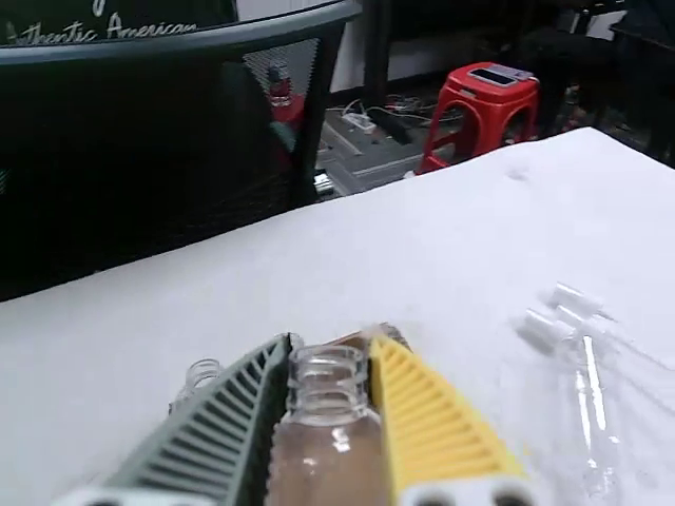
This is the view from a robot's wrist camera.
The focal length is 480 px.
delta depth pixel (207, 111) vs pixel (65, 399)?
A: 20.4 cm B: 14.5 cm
A
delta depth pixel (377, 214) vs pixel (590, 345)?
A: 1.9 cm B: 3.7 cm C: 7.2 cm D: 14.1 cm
D
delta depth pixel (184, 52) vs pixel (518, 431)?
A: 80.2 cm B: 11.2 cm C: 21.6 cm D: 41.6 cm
B
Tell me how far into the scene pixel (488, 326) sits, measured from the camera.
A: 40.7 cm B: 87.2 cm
A
